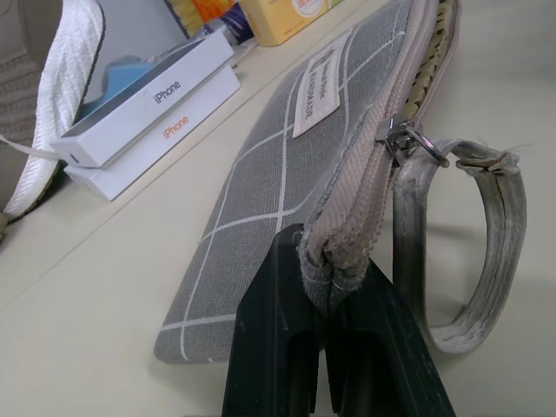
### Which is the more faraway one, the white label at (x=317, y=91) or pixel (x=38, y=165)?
Pixel (x=38, y=165)

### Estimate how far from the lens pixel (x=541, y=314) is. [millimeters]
83mm

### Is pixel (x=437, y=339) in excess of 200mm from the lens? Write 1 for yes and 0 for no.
0

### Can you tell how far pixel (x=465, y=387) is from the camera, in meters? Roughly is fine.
0.08m

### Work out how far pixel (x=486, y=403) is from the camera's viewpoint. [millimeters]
76mm

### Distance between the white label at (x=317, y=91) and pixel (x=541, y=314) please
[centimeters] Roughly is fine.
11cm

